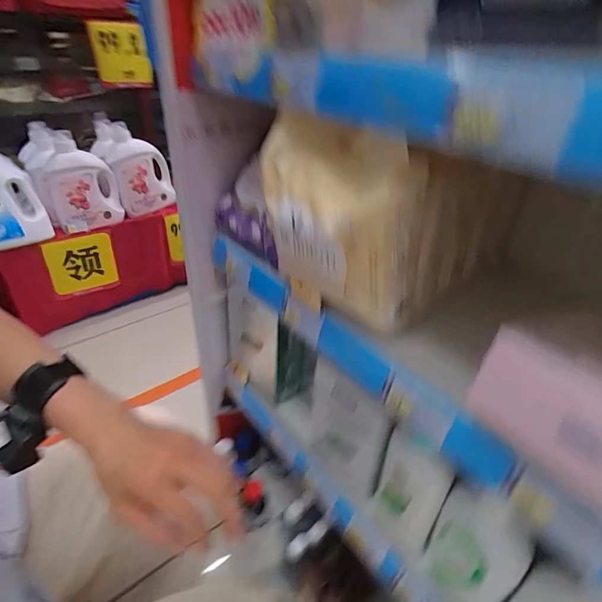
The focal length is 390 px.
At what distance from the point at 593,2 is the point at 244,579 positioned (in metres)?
0.787

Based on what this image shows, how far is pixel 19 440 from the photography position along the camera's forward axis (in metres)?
0.334

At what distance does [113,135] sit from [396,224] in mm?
1383

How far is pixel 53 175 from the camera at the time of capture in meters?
1.276

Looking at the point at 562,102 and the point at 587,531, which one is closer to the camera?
the point at 562,102

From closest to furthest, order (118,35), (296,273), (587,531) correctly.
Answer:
(587,531) < (296,273) < (118,35)

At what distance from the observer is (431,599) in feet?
1.360

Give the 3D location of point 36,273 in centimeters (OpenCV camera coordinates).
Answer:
(-85.4, -8.7, 125.5)

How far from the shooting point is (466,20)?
0.209 m

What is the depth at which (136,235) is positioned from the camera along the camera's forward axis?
1399 mm

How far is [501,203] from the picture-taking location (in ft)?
1.422

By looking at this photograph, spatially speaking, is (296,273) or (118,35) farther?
(118,35)

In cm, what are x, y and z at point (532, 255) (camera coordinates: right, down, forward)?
(27.8, -5.4, 46.6)

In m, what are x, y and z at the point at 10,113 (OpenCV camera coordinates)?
(-1.053, -0.682, 1.412)

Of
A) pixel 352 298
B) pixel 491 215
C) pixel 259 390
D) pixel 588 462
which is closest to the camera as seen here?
pixel 588 462

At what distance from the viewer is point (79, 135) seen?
4.802ft

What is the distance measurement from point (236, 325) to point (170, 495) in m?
0.328

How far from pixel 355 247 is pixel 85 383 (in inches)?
11.16

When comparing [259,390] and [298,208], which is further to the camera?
[259,390]

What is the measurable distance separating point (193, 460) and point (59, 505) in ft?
1.051

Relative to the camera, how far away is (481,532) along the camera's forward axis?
1.123 feet

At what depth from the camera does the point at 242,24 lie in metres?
0.362

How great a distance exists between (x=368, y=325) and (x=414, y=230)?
10.0 cm
